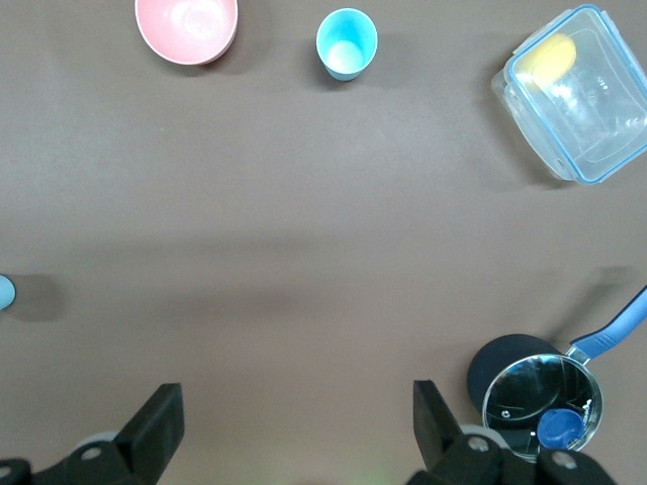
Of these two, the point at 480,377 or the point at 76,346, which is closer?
the point at 480,377

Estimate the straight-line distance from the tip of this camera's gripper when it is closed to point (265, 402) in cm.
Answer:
53.9

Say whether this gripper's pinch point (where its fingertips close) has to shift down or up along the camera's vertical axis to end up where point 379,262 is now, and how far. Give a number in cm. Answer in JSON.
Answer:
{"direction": "up", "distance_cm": 3.1}

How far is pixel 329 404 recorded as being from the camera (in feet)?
2.140

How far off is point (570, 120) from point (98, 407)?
0.849 meters

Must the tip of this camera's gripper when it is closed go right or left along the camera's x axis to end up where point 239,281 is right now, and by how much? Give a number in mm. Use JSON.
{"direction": "left", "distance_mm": 127}

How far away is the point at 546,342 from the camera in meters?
0.625

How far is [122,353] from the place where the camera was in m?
0.642

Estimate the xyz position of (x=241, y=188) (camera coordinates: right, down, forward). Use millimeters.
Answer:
(-129, -85, 595)

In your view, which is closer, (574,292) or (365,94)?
(365,94)

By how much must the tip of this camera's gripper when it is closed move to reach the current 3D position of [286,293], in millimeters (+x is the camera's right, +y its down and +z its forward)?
(-52, 19, 457)

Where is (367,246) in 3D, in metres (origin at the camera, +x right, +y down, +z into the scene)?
(0.064, 0.003, 0.607)

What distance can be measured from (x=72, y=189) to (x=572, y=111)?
0.729m

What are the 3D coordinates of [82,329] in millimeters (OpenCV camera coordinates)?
(-400, 141, 636)

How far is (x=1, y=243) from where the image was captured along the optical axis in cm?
61.3

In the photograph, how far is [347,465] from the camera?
671mm

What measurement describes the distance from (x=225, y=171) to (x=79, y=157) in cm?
22.5

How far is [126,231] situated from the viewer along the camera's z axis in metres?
0.608

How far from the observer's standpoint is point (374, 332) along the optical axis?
0.630 meters

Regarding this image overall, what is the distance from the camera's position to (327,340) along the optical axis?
2.077ft

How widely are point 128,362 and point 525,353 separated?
0.620 metres

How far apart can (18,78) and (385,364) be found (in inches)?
27.92

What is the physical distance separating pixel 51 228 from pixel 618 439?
98.9cm

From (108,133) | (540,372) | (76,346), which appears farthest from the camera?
(76,346)

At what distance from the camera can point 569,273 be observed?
1.995 feet

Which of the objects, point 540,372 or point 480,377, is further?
point 480,377

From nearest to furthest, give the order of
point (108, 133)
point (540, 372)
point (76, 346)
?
point (540, 372) → point (108, 133) → point (76, 346)
